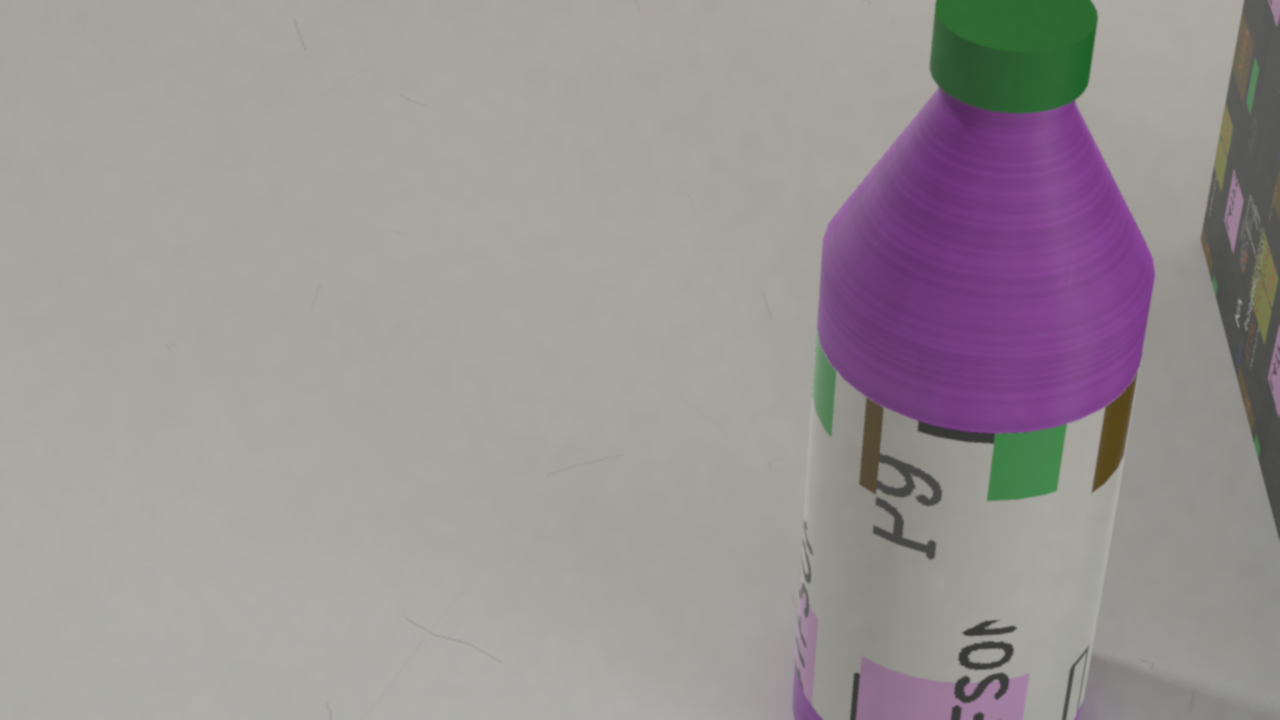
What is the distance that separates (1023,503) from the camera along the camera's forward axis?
0.479m

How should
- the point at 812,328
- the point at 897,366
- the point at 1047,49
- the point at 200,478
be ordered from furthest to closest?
the point at 812,328
the point at 200,478
the point at 897,366
the point at 1047,49

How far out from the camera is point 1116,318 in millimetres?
463

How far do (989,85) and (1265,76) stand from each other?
0.218 meters

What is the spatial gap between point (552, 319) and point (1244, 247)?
0.625ft

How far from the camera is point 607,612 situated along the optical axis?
58.5 cm

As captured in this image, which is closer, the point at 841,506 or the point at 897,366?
the point at 897,366

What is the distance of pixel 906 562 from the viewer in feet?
1.616

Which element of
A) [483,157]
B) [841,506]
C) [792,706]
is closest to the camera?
[841,506]

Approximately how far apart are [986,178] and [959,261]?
0.054 feet

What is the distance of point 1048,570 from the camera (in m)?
0.494

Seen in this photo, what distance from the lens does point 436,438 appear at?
637 mm

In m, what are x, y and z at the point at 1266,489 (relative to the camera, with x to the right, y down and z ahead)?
(0.161, 0.033, 0.621)

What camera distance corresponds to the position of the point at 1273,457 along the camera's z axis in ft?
2.016

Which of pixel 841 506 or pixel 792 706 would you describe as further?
pixel 792 706

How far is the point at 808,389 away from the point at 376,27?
234mm

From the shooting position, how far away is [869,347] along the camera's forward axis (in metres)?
0.469

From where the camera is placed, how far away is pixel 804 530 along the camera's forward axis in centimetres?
52.5

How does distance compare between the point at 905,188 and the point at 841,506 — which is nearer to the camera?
the point at 905,188

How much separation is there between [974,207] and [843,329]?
0.127ft

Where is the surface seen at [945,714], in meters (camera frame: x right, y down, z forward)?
(0.065, 0.075, 0.515)

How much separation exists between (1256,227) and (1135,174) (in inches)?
4.02

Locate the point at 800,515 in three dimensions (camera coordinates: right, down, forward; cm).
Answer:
(4.1, 3.9, 61.4)
